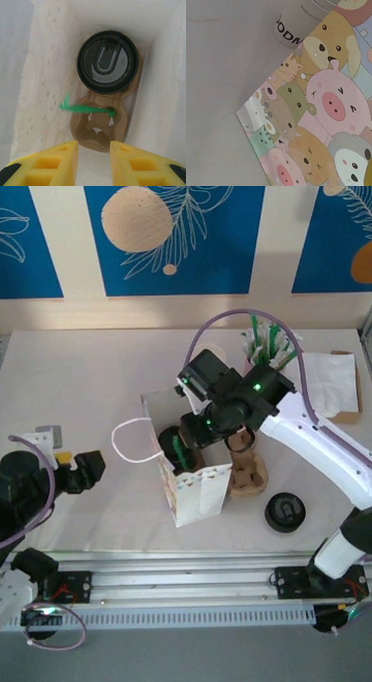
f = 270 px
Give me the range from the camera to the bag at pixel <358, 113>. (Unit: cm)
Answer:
22.3
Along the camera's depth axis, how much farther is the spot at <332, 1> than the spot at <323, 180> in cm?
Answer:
11.7
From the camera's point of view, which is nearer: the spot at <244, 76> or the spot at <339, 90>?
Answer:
spot at <339, 90>
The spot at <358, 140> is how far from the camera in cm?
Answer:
23.0
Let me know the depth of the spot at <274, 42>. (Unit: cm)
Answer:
47.7
